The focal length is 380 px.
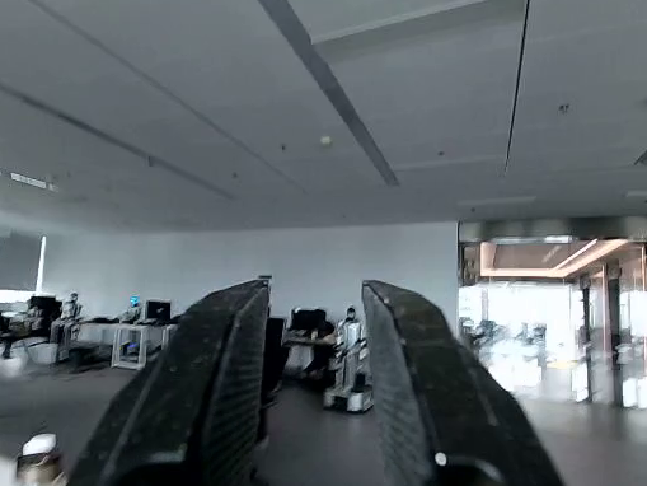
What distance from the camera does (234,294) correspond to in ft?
0.258

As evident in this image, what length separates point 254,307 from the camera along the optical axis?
0.078 m

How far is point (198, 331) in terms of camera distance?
68 millimetres

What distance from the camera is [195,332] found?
0.068 meters

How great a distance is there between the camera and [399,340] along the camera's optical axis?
68 mm

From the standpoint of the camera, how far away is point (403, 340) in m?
0.068

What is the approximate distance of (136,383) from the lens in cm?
6.0

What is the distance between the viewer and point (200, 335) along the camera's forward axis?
0.067 meters

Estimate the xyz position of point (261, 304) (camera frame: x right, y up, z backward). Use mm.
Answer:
(-14, -14, -83)

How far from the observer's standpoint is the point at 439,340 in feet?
0.221

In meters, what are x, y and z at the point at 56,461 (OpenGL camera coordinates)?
(-0.424, -0.346, -0.580)
